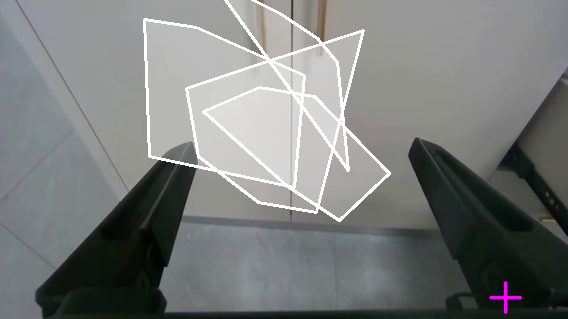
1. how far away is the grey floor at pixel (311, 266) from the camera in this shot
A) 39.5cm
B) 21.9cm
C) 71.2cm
C
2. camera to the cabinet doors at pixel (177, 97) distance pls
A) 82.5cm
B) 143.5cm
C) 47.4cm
C
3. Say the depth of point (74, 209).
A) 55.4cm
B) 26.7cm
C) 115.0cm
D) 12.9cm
A
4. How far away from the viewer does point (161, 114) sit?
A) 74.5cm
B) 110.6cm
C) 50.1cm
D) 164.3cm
C
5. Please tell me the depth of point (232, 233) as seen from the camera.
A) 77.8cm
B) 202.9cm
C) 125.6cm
A
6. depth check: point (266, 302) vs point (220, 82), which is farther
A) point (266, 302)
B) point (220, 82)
A
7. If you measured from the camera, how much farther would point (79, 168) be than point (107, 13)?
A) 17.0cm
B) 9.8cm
A
